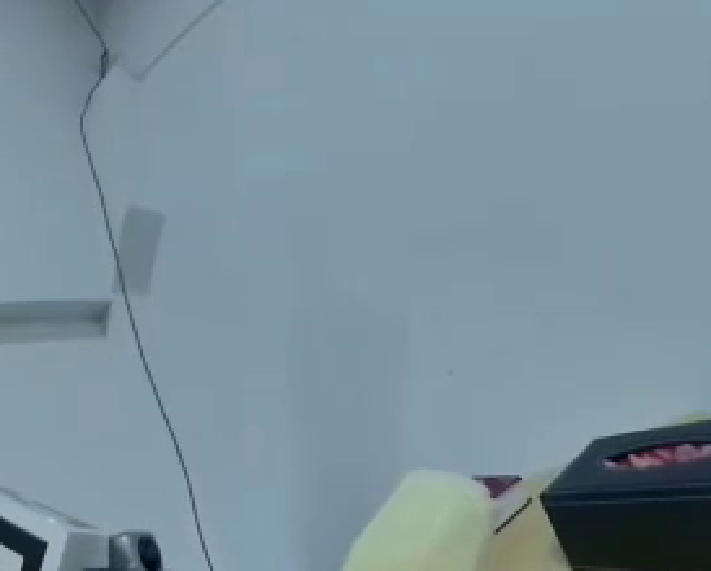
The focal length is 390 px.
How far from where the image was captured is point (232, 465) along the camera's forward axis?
843 millimetres

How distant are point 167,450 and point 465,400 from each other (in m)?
0.696

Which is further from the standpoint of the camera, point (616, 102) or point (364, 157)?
point (364, 157)

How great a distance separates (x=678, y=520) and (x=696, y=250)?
20.11 inches

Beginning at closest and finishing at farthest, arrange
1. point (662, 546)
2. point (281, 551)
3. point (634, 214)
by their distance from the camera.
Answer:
point (662, 546), point (634, 214), point (281, 551)

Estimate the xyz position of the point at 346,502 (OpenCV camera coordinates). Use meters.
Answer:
(-0.040, 0.408, 0.701)

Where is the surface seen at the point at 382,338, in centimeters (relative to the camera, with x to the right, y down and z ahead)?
(4.6, 9.3, 71.7)

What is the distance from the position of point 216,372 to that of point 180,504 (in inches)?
12.19

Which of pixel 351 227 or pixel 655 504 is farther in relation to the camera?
pixel 351 227

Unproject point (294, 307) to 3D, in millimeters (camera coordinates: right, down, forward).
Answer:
(-118, 40, 812)

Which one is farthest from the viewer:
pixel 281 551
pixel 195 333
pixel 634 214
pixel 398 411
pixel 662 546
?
pixel 195 333

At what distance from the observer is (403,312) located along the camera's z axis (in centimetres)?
70.6

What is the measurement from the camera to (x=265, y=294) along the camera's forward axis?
848 millimetres

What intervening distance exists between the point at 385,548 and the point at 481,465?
524 mm

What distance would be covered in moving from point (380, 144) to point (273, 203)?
9.61 inches

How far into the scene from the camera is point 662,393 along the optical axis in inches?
18.86

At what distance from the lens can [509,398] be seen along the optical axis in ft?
1.955

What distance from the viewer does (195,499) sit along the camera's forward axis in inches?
34.90

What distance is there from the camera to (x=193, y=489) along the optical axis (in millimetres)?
890

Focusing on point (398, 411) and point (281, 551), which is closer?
point (398, 411)

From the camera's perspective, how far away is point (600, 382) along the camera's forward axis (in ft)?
1.742

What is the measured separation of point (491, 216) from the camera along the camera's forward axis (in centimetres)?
66.1

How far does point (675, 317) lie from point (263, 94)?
954 mm
